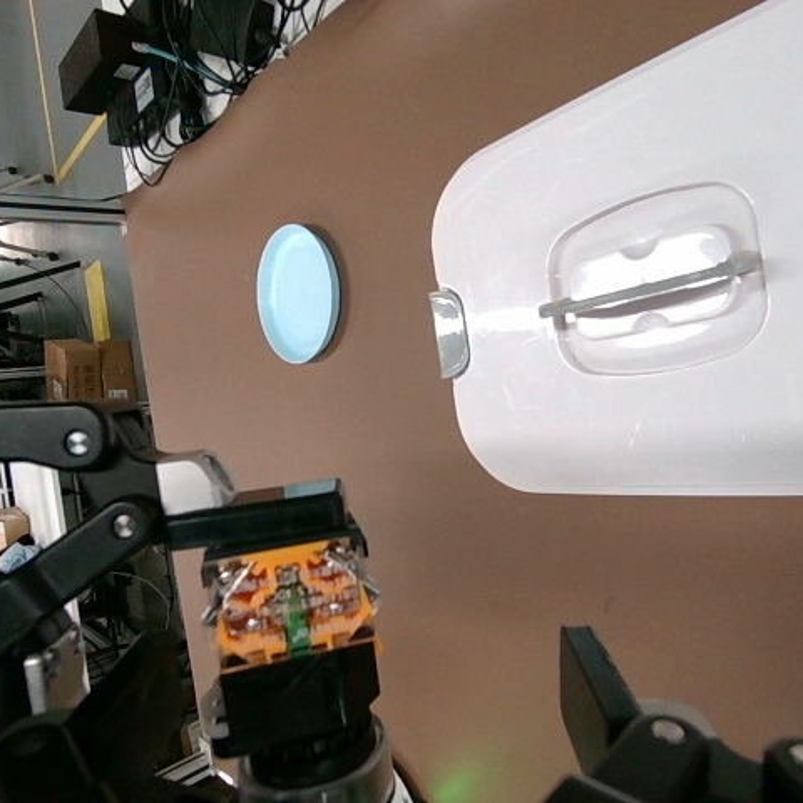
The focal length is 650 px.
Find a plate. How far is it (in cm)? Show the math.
Location: (298, 288)
Edge pixels: (298, 225), (298, 363)
Size in the image = 363 - 225 = 138 px
Real size ≈ 18.2 cm
Distance = focal length · real size / size in the image = 650 · 18.2 / 138 = 85.7 cm
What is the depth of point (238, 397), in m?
1.053
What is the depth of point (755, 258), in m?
0.319
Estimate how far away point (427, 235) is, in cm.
69.6
